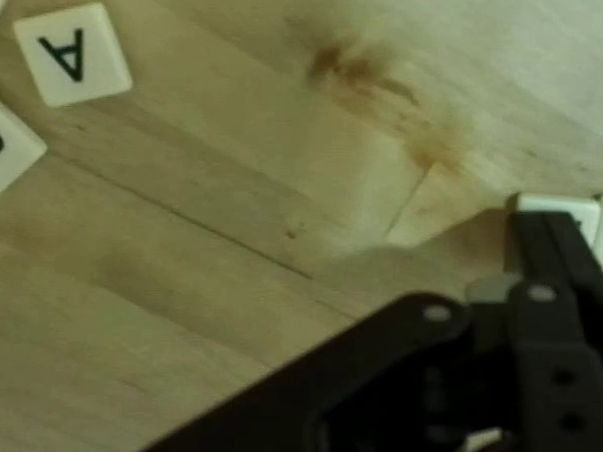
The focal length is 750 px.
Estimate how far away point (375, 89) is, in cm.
16.2
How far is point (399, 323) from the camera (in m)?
0.117
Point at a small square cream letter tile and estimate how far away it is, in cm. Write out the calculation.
Pixel: (587, 212)
Endpoints: (530, 193), (598, 226)
Size in pixels = √((598 − 530)² + (226 − 193)²) = 76 px
Real size ≈ 1.7 cm
Depth = focal length × real size / size in pixels = 750 × 1.7 / 76 = 16.8 cm
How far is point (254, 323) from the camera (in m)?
0.185
